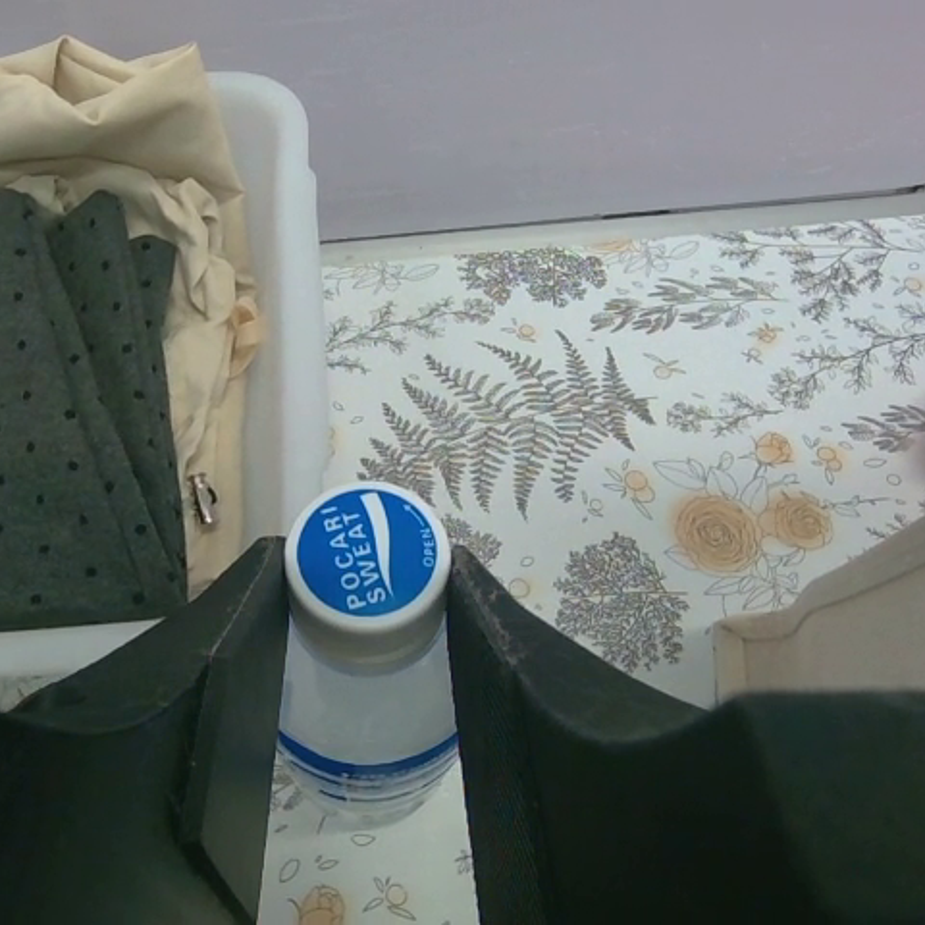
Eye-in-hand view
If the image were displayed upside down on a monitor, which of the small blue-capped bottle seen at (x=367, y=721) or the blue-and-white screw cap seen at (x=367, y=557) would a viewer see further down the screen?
the blue-and-white screw cap
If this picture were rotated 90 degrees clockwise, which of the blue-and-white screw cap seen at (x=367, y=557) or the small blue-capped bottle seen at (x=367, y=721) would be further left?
the small blue-capped bottle
